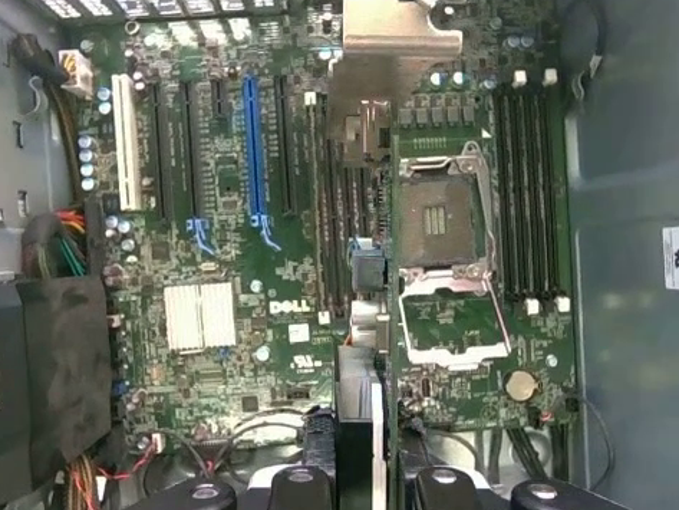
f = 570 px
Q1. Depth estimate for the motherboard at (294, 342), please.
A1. 0.375 metres

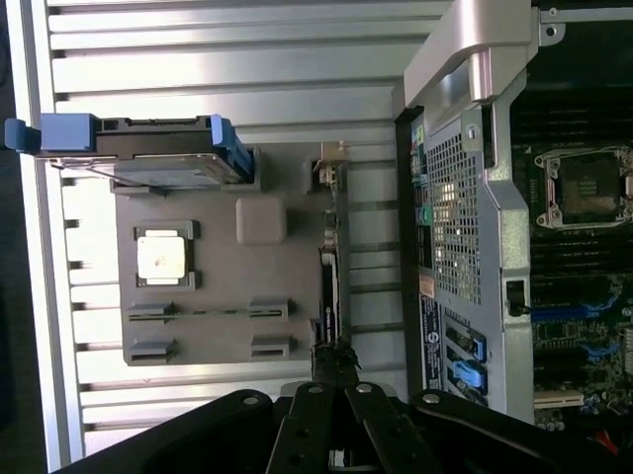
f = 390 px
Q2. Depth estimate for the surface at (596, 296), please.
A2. 0.367 metres

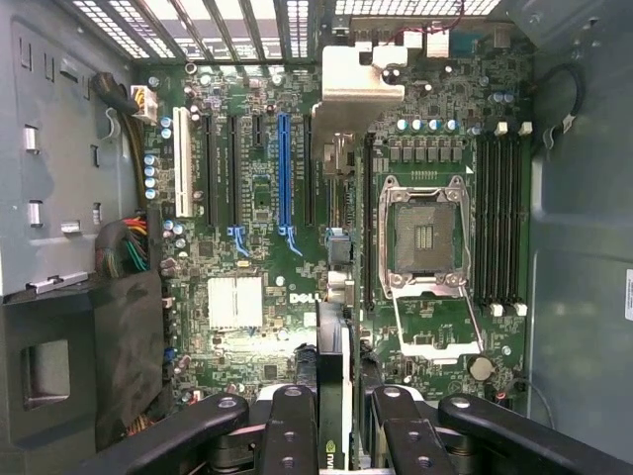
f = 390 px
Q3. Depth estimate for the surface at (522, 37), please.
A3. 0.312 metres

